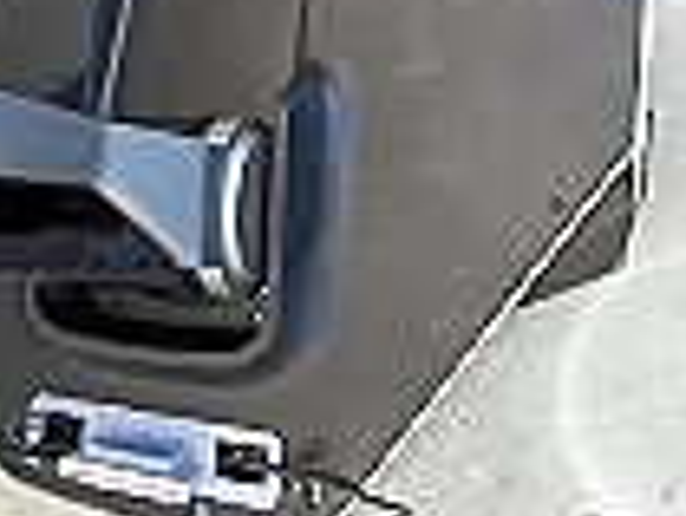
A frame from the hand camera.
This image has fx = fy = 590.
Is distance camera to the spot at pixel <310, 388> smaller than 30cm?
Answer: No
